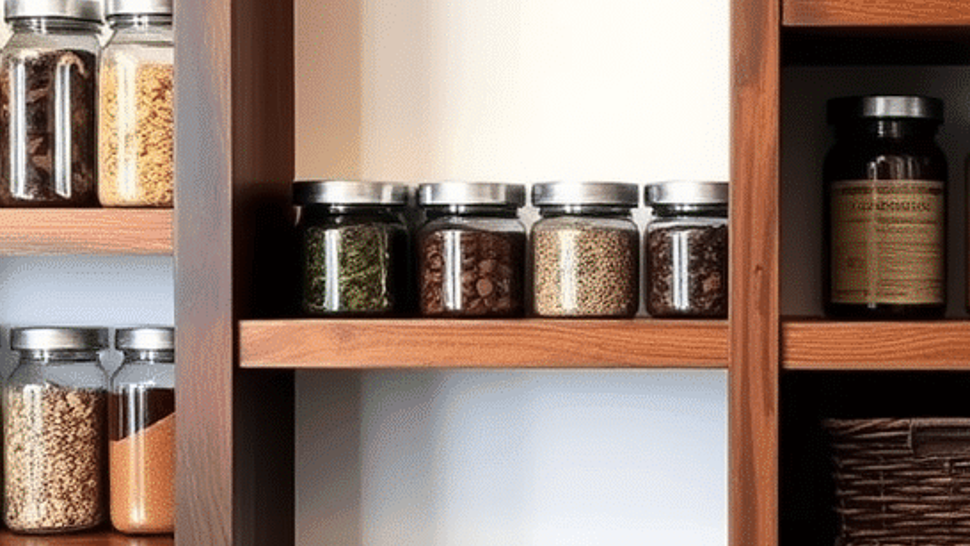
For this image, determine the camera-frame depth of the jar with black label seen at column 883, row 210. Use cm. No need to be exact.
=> ~234 centimeters
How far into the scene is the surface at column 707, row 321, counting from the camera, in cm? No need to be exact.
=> ~236 centimeters
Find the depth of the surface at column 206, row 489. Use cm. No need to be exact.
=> ~231 centimeters
